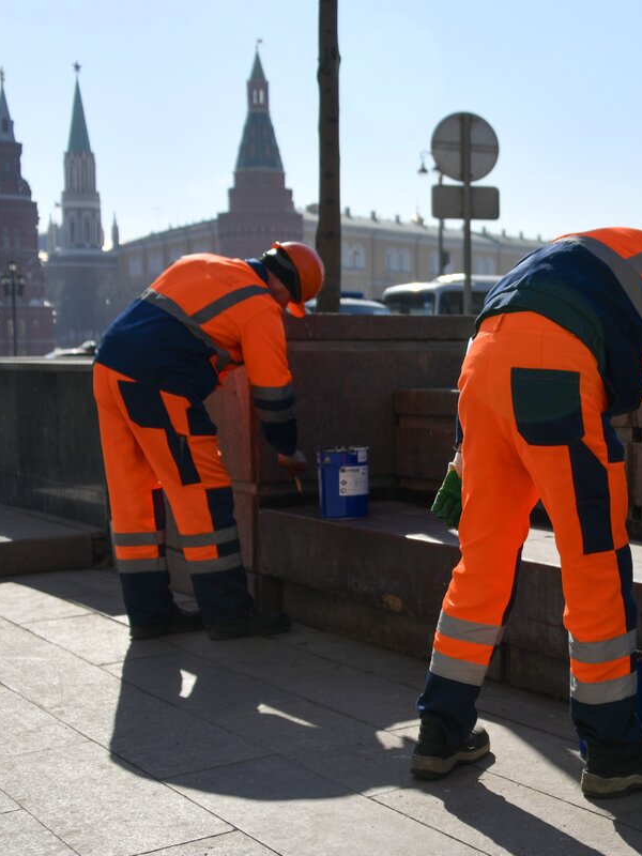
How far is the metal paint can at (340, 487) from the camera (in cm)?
593.0
